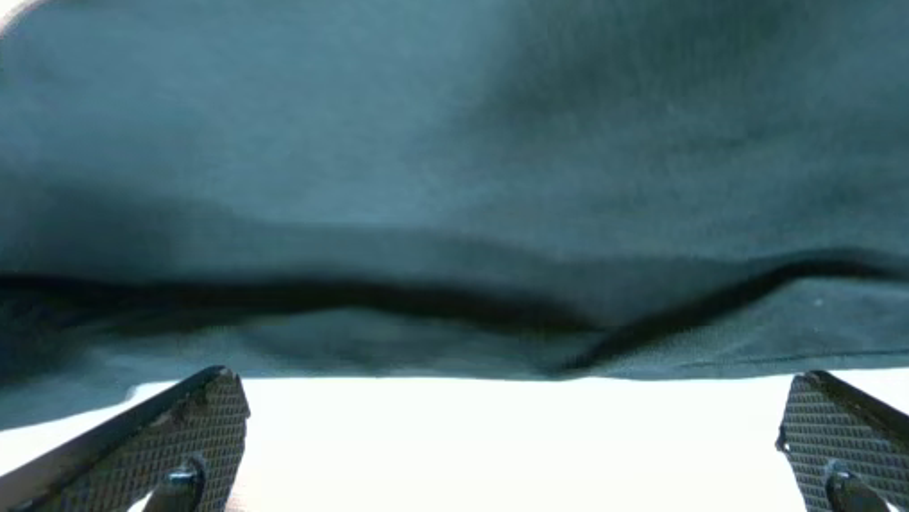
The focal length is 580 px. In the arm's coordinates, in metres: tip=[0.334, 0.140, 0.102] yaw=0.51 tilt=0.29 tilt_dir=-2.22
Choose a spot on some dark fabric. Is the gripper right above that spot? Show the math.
Dark fabric: pixel (525, 124)
Going straight down, the gripper lands at: (606, 123)
Gap right in the image ≈ -0.027 m
Gap up in the image ≈ -0.003 m
Image right, in the arm's axes = (cos(yaw), sin(yaw)) = (cos(0.51), sin(0.51)) = (0.873, 0.488)
Image up, in the arm's axes = (-sin(yaw), cos(yaw)) = (-0.488, 0.873)
Move = gap right × image right + gap up × image up = -0.027 × (0.873, 0.488) + (-0.003) × (-0.488, 0.873) = (-0.022, -0.016) m
Target = tip + move = (0.334, 0.140) + (-0.022, -0.016) = (0.312, 0.124) m
Length of the move = √((-0.022)² + (-0.016)²) = 0.027 m
Lined up (within 0.02 m)? 0.027 ≥ 0.02, so no
